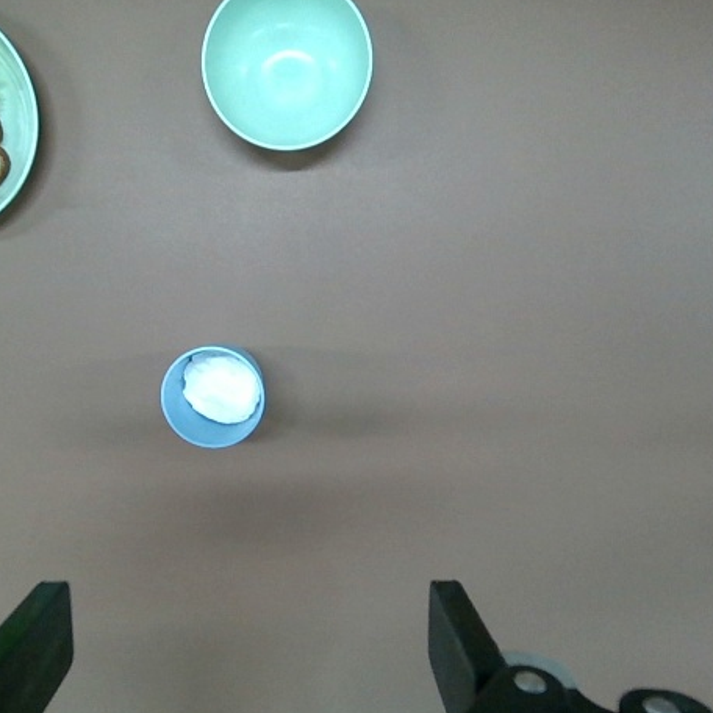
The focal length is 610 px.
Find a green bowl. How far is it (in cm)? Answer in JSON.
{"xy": [286, 60], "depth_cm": 52.0}
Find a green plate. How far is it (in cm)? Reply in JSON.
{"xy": [22, 77], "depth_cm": 51.4}
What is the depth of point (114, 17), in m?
0.522
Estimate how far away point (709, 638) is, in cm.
60.2
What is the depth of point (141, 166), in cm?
54.0
